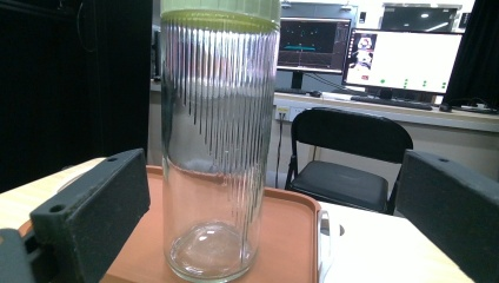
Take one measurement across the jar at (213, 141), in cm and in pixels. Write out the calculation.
Real size: about 7.1 cm
Opposite edges: (162, 141), (268, 141)
Size in pixels = 268 - 162 = 106 px
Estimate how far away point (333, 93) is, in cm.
167.7
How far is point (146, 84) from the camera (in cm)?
137.9
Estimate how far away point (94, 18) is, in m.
1.318
